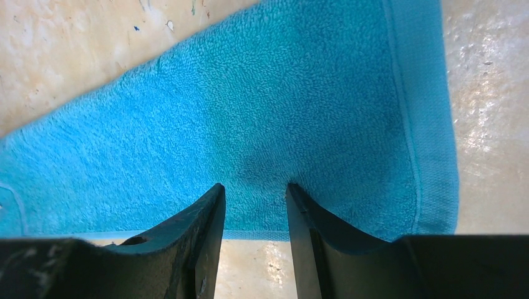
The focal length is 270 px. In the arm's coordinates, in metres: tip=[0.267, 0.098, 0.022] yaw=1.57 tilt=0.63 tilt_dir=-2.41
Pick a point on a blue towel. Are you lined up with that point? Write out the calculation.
Blue towel: at (296, 96)
Going straight down, the gripper lands at: (264, 180)
Error right in the image ≈ 0.017 m
Error up in the image ≈ 0.051 m
Image right, in the arm's axes = (cos(yaw), sin(yaw)) = (cos(1.57), sin(1.57)) = (0.001, 1.000)
Image up, in the arm's axes = (-sin(yaw), cos(yaw)) = (-1.000, 0.001)
Move = error right · image right + error up · image up = 0.017 · (0.001, 1.000) + 0.051 · (-1.000, 0.001) = (-0.051, 0.017) m
Goal = tip + move = (0.267, 0.098) + (-0.051, 0.017) = (0.216, 0.115) m
Distance to move = √((-0.051)² + 0.017²) = 0.054 m
Lined up (within 0.02 m)? 0.054 ≥ 0.02, so no
